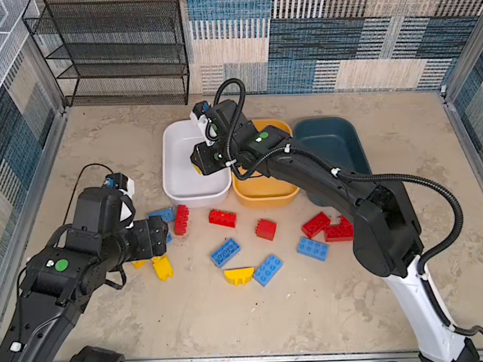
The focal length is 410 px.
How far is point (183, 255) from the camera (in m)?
0.924
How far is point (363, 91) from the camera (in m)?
1.270
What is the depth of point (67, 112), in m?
1.234
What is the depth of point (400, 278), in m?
0.589
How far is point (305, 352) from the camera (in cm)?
80.4
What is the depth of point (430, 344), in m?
0.647
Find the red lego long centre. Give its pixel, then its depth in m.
(215, 217), 0.952 m
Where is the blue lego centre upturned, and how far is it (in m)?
(227, 251), 0.908 m
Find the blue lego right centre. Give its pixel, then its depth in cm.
(310, 248), 91.3 cm
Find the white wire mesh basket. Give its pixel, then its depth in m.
(3, 27), 0.912 m
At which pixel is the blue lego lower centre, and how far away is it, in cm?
(270, 267), 88.7 cm
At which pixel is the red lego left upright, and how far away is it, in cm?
(183, 212), 96.8 cm
